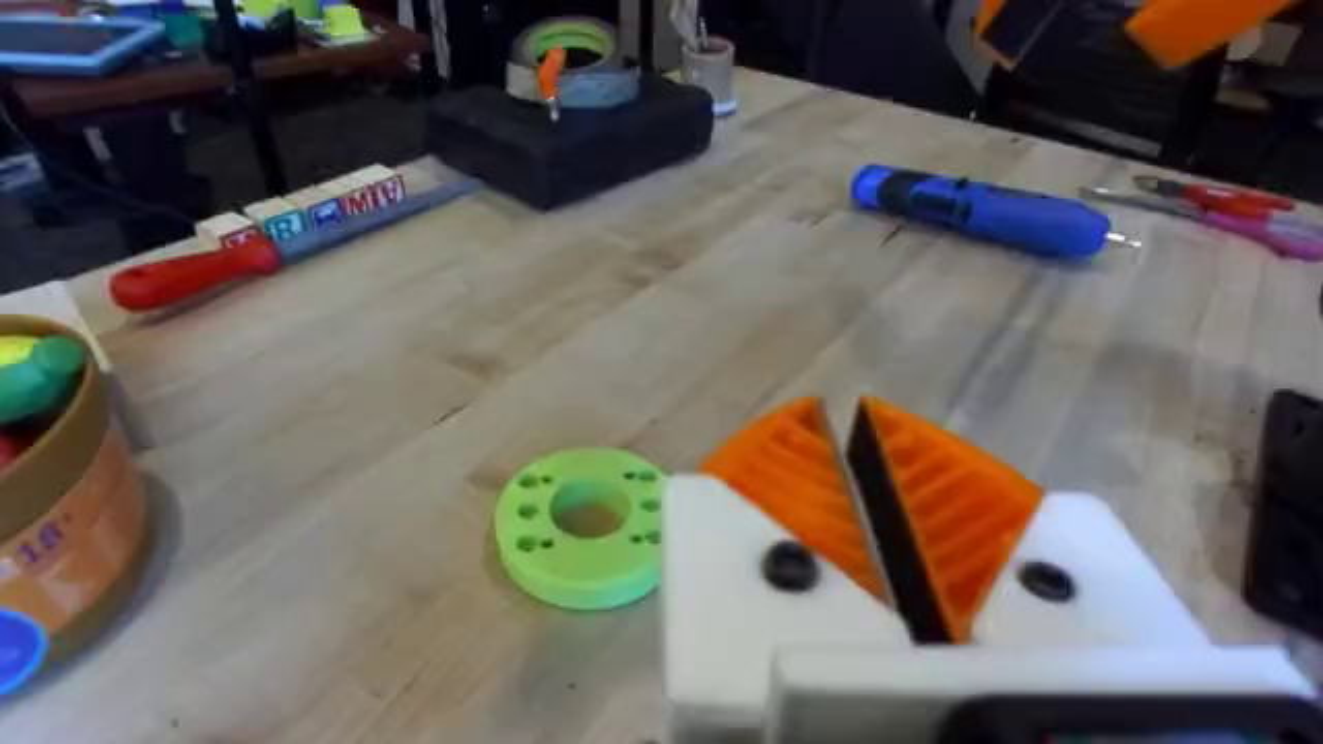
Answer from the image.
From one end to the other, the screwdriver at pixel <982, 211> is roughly 0.21 m.
